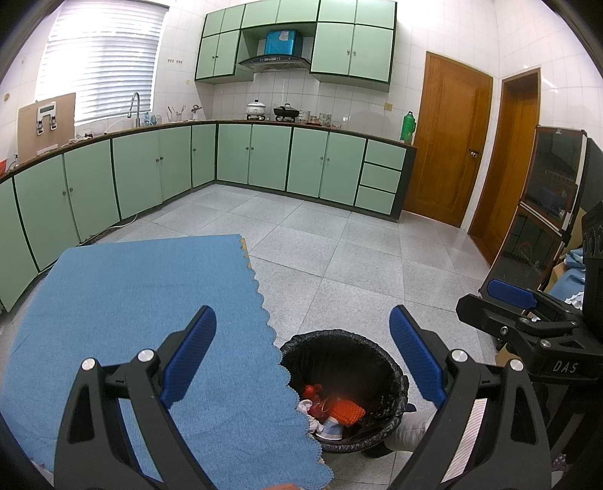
[request] Which has more distance from the camera: the surface at (192, 107) or the surface at (336, 311)?
[reply] The surface at (192, 107)
[request] The surface at (384, 363): less than 1 foot from camera? Reply YES or NO.
[reply] NO
[request] How far is the surface at (343, 119) from me, looking through this camera (feet)?
[reply] 7.5 feet
[request] Checking: how far is the surface at (491, 172) from my camera right now (feet)?
[reply] 5.9 feet
[request] the depth at the surface at (177, 168) (feet)?
[reply] 6.2 feet
[request] How far is the surface at (273, 155) from where the picture was taken (feet)?
[reply] 7.2 feet
